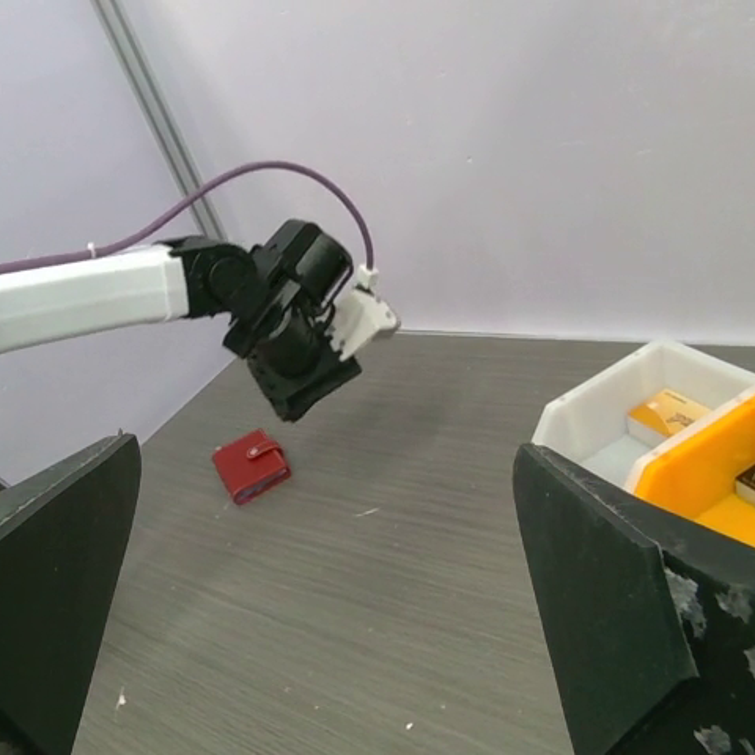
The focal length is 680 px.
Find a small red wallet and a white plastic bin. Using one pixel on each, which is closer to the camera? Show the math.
Small red wallet: at (247, 460), depth ≈ 83.7 cm
White plastic bin: at (581, 428), depth ≈ 64.3 cm
Comparison: 64.3 < 83.7
Closer to the camera: white plastic bin
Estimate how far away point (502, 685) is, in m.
0.508
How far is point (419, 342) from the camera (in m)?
0.962
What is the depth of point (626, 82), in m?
0.660
